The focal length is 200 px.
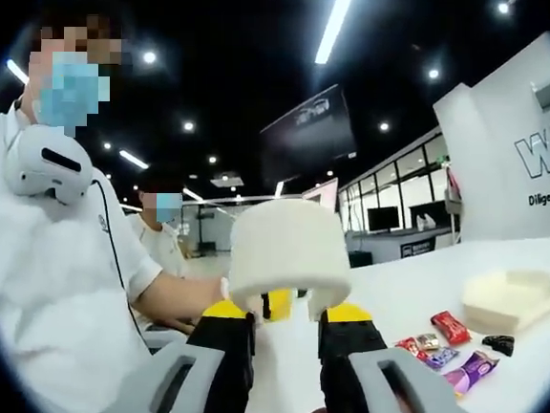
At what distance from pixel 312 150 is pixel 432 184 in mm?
3748

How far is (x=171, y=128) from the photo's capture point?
3068 millimetres

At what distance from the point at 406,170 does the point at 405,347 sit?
4.901 m

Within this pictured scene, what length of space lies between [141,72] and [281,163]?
7.951 ft

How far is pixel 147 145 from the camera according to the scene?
134.09 inches

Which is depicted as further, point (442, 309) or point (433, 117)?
point (433, 117)

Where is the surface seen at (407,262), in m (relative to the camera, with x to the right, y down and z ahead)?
(0.529, 0.225, 0.663)

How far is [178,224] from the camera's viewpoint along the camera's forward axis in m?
5.335

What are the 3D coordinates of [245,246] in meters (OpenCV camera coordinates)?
(-0.010, 0.014, 0.071)

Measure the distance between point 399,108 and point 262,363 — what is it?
3.916m

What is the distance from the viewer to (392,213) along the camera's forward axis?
2906 millimetres

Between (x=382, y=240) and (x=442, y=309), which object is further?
(x=382, y=240)

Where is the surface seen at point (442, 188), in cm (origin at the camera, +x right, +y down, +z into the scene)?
(317.0, -34.7, 285.3)

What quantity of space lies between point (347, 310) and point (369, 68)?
9.874 ft

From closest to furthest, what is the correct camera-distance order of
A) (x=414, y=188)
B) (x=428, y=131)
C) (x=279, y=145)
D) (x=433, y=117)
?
(x=279, y=145) < (x=433, y=117) < (x=428, y=131) < (x=414, y=188)

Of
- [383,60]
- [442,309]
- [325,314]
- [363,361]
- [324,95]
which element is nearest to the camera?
[363,361]

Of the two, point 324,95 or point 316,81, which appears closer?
point 324,95

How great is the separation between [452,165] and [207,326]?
10.754ft

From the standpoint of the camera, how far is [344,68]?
2109mm

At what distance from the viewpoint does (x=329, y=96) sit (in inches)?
30.90

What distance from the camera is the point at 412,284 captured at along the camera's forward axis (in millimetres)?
398

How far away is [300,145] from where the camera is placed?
0.940 metres

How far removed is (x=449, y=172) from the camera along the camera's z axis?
2033mm
